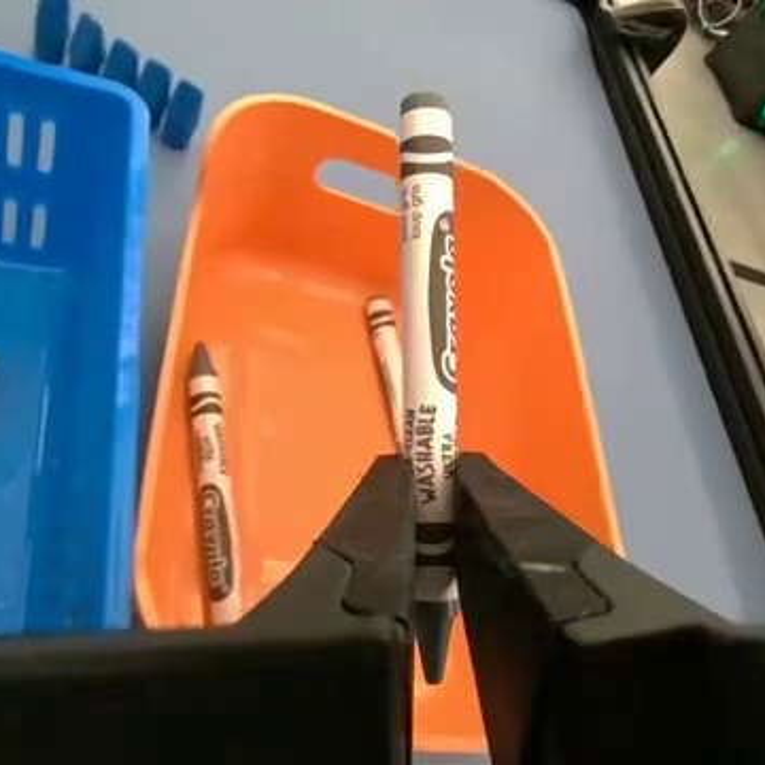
**Would the white crayon at <217, 528> mostly fit inside a crop of the image's left half?**
Yes

**If you faced the camera, which of your ears, left or right, would be nearer to the white crayon at <217, 528>?**
Right

